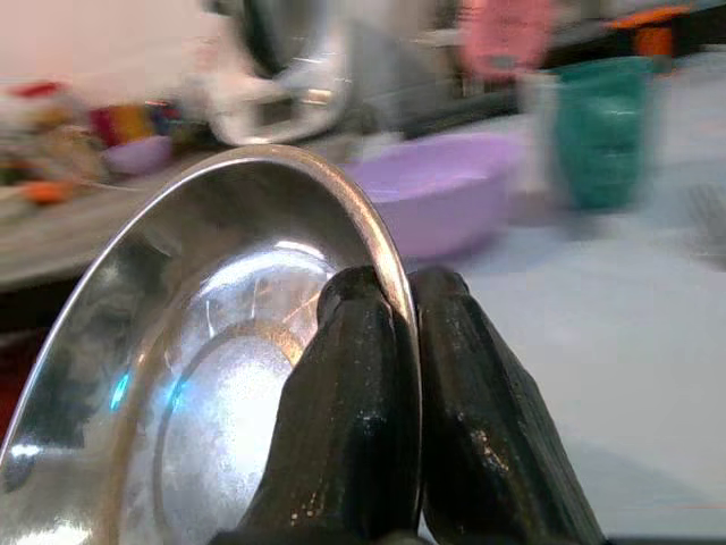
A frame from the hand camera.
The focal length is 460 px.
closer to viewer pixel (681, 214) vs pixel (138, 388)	pixel (138, 388)
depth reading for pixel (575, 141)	289 mm
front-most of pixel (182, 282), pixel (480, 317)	pixel (480, 317)
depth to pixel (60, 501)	157 mm
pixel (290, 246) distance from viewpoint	155 mm
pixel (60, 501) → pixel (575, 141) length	315 mm
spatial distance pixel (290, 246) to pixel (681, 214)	270 mm
